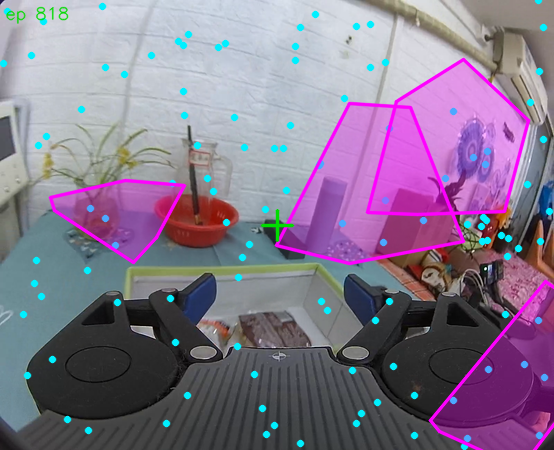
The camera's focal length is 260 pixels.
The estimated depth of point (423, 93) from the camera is 75.2 centimetres.
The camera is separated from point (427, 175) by 91.9 centimetres.
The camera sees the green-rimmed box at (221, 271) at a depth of 32.9 centimetres.
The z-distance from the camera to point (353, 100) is 67.7 centimetres.
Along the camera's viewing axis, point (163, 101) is 50.8 centimetres out.
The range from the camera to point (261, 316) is 34.2 centimetres.
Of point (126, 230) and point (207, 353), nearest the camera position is point (207, 353).
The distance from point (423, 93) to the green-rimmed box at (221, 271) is 88.4 centimetres.
